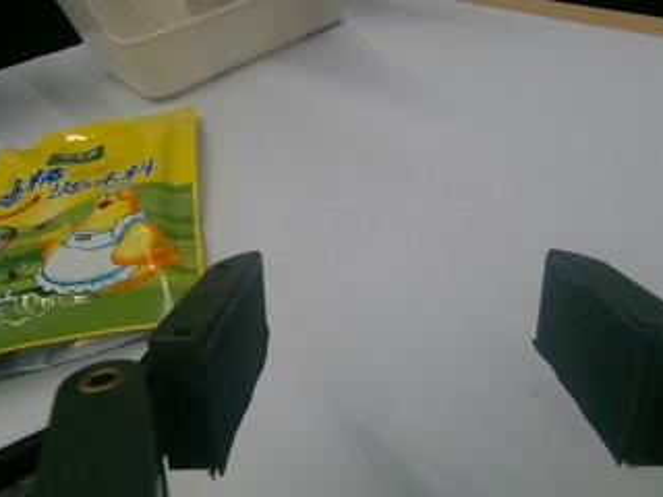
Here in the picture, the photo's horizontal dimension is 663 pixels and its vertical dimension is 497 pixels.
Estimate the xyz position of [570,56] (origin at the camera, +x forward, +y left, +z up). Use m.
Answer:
(0.327, -0.181, 0.145)

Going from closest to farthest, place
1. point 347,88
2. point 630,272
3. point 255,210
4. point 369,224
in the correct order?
1. point 630,272
2. point 369,224
3. point 255,210
4. point 347,88

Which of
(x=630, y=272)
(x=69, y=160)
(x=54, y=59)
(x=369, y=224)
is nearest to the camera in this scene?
(x=630, y=272)

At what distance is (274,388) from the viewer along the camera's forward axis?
6.93 inches

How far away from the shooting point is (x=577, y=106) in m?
0.279

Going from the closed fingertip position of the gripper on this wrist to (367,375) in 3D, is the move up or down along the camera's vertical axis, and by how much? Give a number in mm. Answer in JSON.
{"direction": "down", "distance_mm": 42}

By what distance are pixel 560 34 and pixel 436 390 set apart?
0.335m

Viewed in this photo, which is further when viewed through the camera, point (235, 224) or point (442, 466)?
point (235, 224)

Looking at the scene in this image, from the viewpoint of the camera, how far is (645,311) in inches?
2.70

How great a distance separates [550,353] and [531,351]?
0.273 ft

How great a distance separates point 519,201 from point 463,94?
0.119 m

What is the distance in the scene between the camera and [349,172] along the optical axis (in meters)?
0.266

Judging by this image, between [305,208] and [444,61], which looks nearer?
[305,208]

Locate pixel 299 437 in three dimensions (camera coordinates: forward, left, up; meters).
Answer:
(0.161, 0.011, -0.067)

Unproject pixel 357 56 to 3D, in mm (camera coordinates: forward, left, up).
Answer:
(379, -22, 162)

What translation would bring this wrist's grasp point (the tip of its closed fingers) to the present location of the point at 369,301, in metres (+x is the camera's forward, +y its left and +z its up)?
(0.086, 0.000, -0.017)

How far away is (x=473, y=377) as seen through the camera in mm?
164

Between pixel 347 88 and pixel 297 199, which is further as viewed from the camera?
pixel 347 88

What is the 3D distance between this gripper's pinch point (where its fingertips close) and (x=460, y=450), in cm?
7.6

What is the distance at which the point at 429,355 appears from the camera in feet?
0.572

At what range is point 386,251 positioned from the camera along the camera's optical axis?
0.217m

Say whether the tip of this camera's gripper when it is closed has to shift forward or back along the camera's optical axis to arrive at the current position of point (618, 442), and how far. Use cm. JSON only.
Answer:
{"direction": "back", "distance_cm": 4.0}

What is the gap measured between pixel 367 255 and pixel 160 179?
129mm

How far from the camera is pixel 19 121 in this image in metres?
0.386

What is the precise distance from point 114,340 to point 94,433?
6.19 inches

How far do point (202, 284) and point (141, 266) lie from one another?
0.462 feet

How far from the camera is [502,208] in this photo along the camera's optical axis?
0.225 meters
